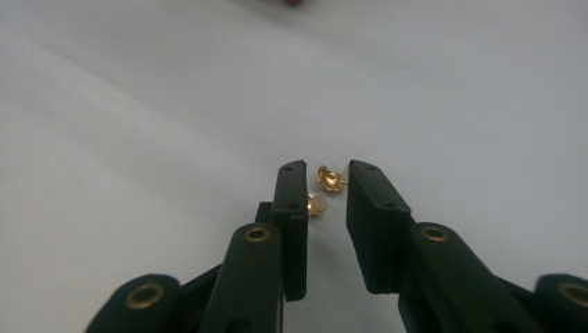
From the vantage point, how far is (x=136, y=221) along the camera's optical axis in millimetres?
115

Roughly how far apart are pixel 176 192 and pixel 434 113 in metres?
0.138

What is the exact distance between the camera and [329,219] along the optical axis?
12.8cm

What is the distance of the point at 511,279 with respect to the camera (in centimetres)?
12.2

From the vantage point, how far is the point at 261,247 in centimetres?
6.5

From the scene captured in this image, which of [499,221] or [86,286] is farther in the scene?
[499,221]

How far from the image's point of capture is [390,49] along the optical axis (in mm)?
185

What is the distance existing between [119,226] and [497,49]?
242 millimetres

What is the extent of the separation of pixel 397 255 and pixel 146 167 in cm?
10.5

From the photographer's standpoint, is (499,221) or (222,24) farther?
(222,24)

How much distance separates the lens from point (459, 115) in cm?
16.7

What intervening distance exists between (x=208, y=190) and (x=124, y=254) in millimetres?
38

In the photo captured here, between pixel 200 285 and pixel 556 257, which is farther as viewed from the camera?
pixel 556 257

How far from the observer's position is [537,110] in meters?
0.177

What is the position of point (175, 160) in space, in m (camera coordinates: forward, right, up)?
(0.130, -0.052, 0.003)

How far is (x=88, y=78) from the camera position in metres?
0.145

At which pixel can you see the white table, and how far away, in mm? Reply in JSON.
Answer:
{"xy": [139, 139], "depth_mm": 133}

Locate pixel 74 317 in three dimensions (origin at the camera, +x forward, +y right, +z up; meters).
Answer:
(0.098, -0.072, -0.049)
